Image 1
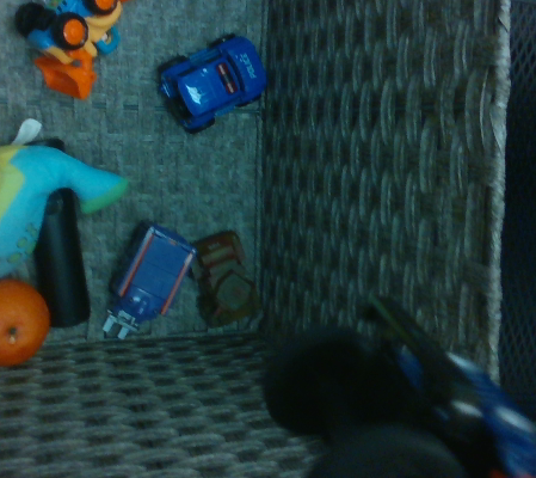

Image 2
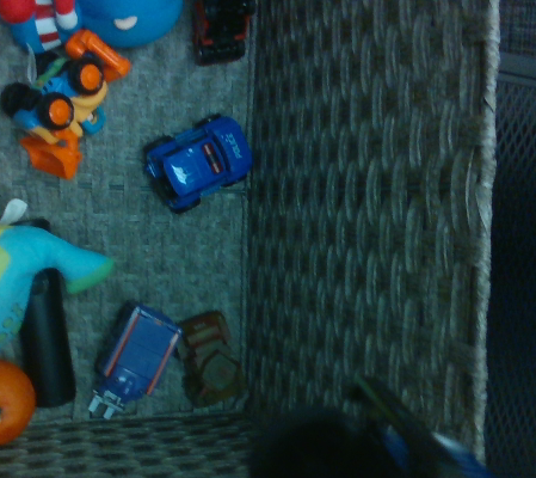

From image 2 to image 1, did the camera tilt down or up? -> down
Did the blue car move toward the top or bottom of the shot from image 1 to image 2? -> bottom
